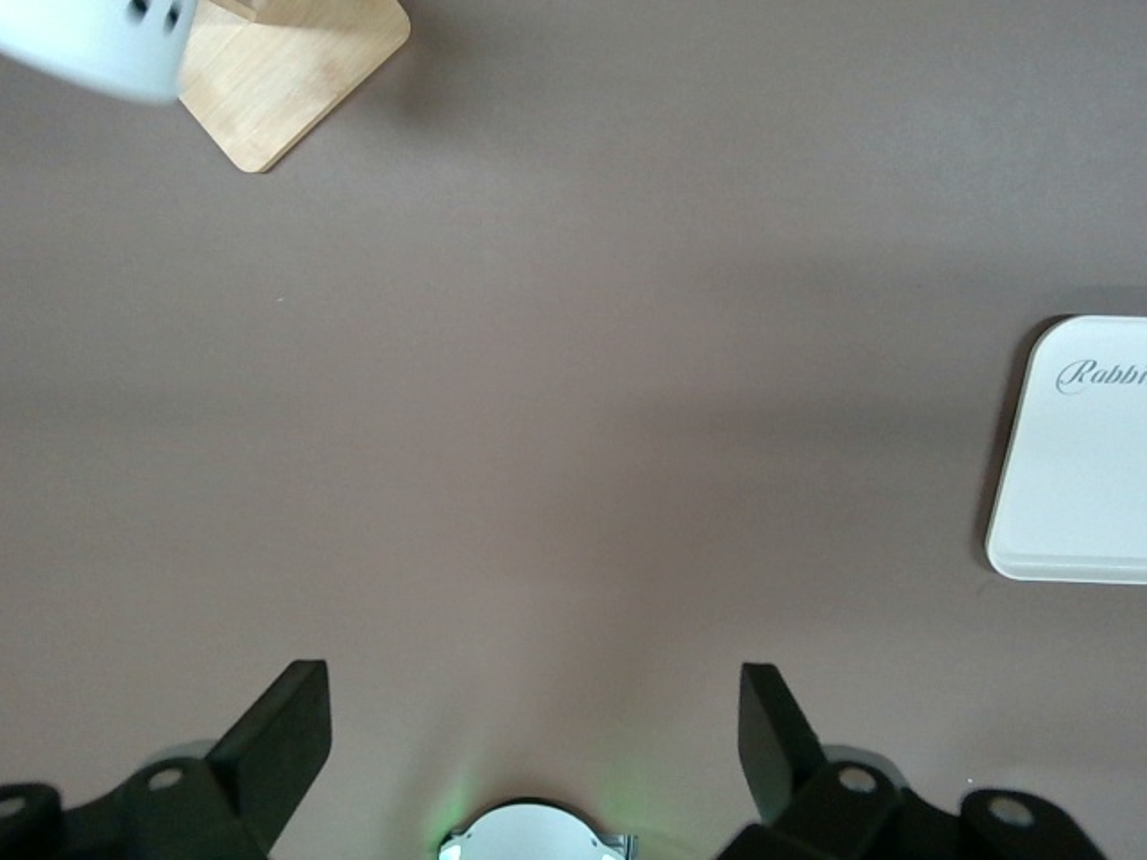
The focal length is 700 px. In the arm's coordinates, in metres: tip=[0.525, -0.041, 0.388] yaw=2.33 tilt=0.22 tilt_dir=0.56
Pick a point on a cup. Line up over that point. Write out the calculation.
Cup: at (90, 38)
Spot straight below the gripper: (586, 367)
Offset right in the image ≈ -0.160 m
Offset up in the image ≈ 0.173 m
Image right, in the arm's axes = (cos(yaw), sin(yaw)) = (cos(2.33), sin(2.33)) = (-0.688, 0.725)
Image up, in the arm's axes = (-sin(yaw), cos(yaw)) = (-0.725, -0.688)
Move = offset right × image right + offset up × image up = -0.160 × (-0.688, 0.725) + 0.173 × (-0.725, -0.688) = (-0.015, -0.235) m
Target = tip + move = (0.525, -0.041) + (-0.015, -0.235) = (0.510, -0.276) m
Distance to move = √((-0.015)² + (-0.235)²) = 0.235 m
Already lined up (within 0.02 m)? 0.235 ≥ 0.02, so no
